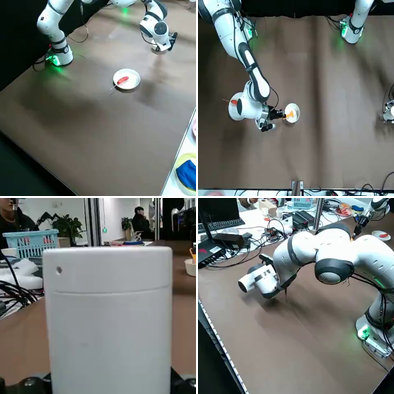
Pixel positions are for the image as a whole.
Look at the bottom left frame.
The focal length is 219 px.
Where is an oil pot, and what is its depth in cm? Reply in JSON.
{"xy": [107, 318], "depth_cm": 8.3}
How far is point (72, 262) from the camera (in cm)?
8.1
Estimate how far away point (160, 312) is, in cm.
9.3
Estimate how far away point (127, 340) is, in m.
0.086
